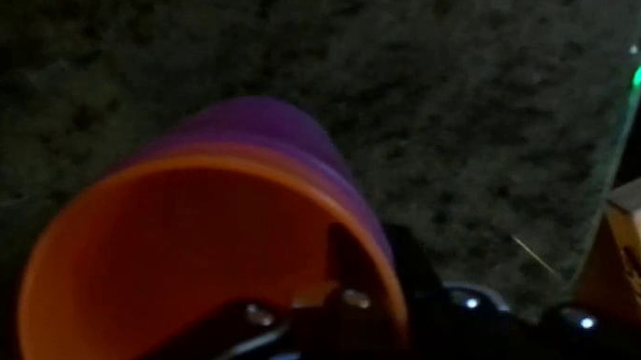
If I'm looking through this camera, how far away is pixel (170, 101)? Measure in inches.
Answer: 9.3
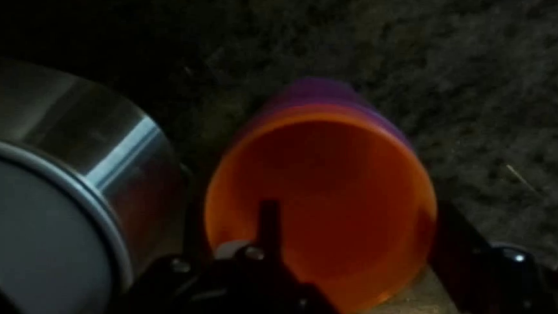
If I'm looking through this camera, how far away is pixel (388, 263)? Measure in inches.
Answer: 6.9
